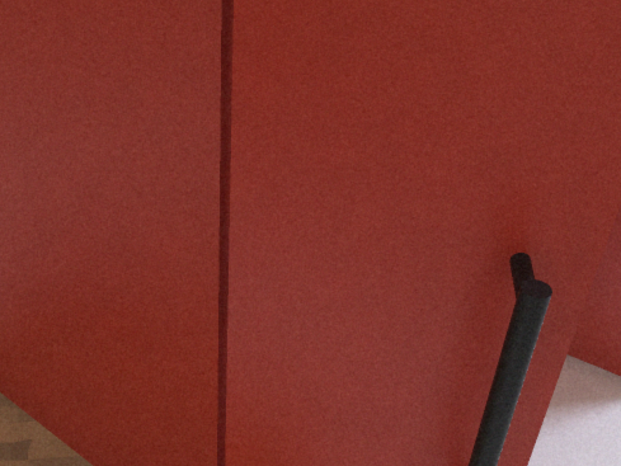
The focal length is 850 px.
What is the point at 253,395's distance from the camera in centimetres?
38.7

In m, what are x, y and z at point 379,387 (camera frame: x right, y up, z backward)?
(0.030, -0.069, -0.378)

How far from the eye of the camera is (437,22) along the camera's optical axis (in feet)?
0.928

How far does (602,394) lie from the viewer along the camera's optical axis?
2.036 feet

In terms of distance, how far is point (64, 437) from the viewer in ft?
1.766

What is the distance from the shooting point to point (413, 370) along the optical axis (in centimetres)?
37.0

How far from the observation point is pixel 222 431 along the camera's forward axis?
42.0 cm

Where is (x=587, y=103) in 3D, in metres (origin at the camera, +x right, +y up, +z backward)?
(0.092, 0.043, -0.295)

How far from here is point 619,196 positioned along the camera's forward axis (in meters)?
0.314

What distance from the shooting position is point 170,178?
35.1 cm

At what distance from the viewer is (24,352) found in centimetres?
51.9

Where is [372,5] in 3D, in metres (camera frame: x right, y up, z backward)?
(0.020, 0.073, -0.281)
